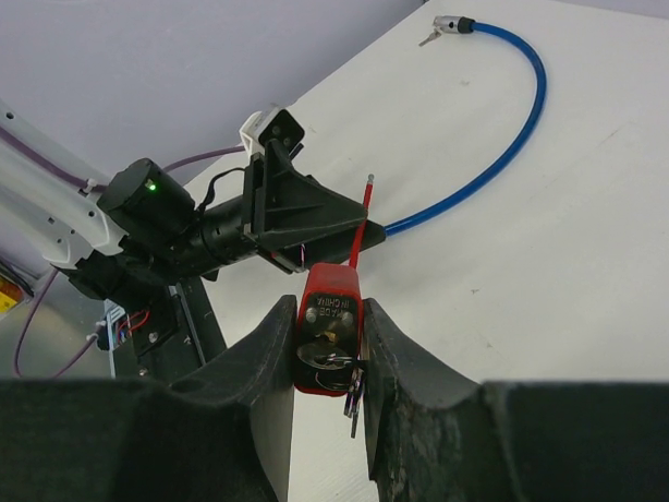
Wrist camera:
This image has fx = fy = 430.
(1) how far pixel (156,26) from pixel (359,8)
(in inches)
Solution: 15.5 inches
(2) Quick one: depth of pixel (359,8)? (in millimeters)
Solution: 857 millimeters
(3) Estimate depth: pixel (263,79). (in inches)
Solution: 33.5 inches
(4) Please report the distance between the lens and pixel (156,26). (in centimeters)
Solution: 72.1 centimeters
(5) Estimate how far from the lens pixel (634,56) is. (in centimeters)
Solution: 52.8 centimeters
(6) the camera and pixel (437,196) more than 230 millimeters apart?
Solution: yep
